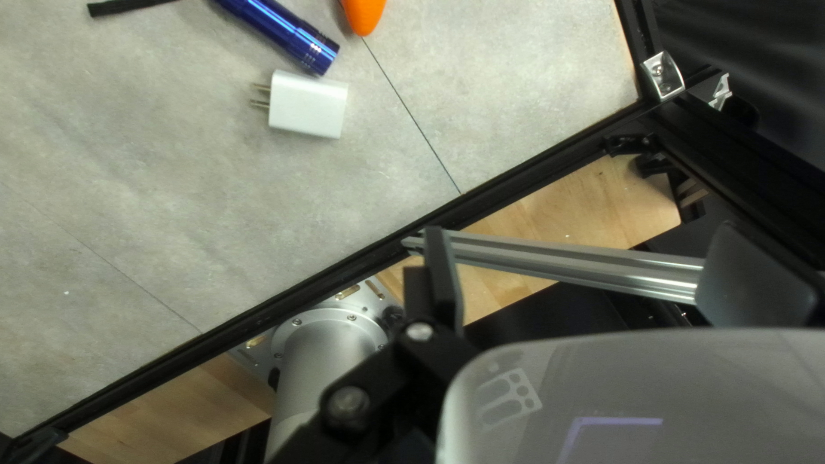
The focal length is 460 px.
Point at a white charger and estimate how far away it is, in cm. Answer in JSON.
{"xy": [307, 99], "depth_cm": 32.2}
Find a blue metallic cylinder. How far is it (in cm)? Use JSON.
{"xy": [307, 39], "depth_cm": 30.6}
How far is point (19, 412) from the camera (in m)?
0.524
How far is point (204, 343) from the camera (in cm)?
47.0
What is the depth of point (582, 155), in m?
0.371
